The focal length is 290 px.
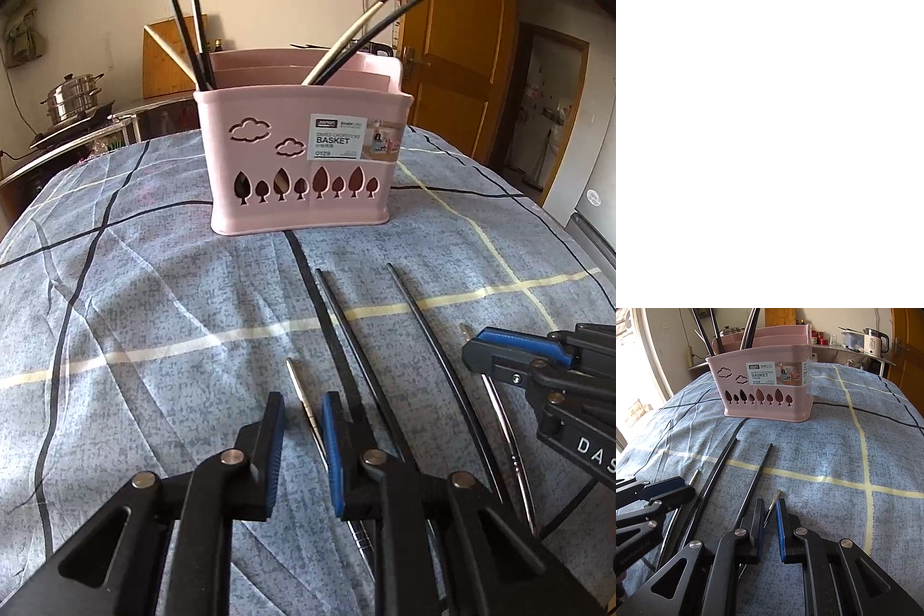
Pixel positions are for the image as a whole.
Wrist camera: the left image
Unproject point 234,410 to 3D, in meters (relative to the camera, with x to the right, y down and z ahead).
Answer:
(-0.033, 0.045, 0.121)

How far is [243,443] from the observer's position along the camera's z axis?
0.275ft

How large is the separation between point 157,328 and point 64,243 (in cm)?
17.3

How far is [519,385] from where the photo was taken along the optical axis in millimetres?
107

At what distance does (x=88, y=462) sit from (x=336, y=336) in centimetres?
14.4

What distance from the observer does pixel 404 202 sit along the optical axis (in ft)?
0.848

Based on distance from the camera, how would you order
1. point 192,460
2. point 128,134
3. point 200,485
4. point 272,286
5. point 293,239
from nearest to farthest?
point 200,485, point 192,460, point 272,286, point 293,239, point 128,134

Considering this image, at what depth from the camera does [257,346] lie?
0.471 feet

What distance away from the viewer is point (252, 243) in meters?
0.199

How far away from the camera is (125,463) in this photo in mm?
97

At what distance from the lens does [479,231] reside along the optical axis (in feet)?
0.770

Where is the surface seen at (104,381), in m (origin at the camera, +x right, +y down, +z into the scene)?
(-0.106, 0.037, 0.121)

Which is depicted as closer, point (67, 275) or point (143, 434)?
point (143, 434)

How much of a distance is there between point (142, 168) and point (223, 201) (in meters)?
0.222

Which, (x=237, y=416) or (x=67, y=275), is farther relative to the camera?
(x=67, y=275)

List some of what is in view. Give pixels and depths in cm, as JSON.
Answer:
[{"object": "steel chopstick", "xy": [306, 408], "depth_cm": 12.5}, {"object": "pink basket", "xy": [301, 156], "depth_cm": 18.0}, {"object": "tabletop", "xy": [126, 303], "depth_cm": 15.5}]

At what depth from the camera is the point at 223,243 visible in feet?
0.644

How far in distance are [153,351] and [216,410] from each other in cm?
5.0
